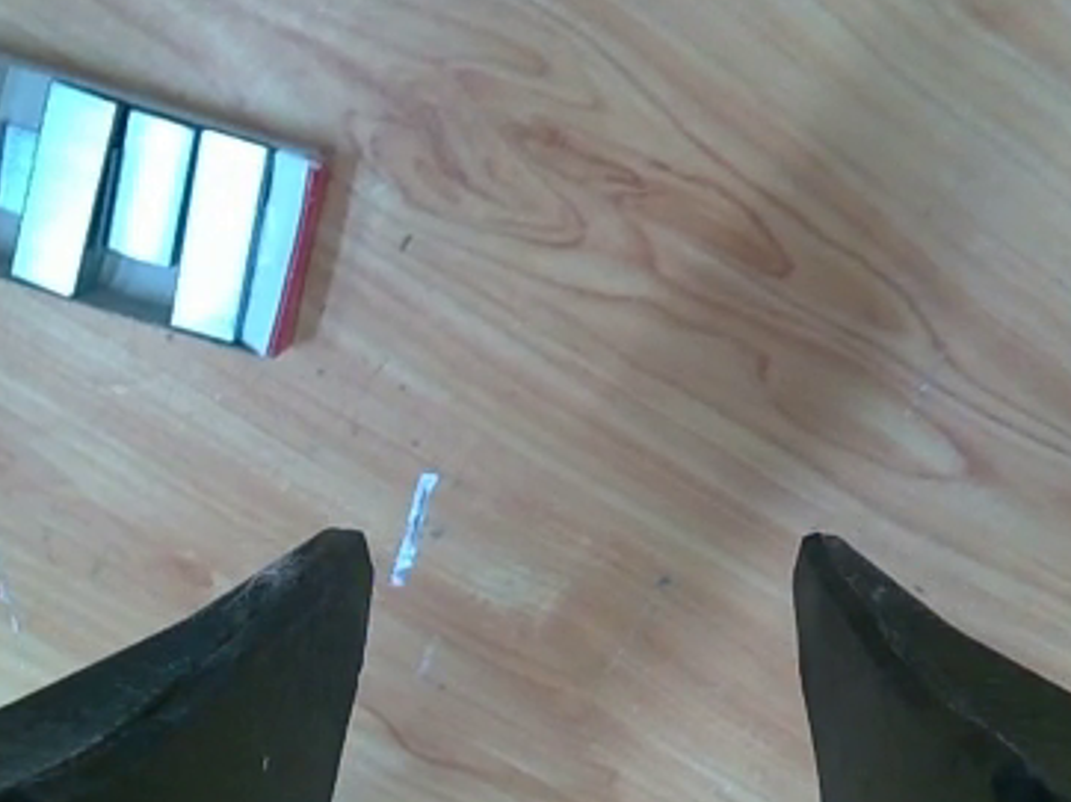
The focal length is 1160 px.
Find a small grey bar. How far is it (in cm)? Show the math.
Position in the image: (232, 167)
Endpoints: (203, 332), (234, 136)
Span in pixels = √((234 - 203)² + (332 - 136)²) = 198 px
Real span ≈ 3.6 cm
Depth = focal length · real span / span in pixels = 1160 · 3.6 / 198 = 21.1 cm
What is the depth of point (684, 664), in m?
0.236
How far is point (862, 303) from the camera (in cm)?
20.9
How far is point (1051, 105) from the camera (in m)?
0.196
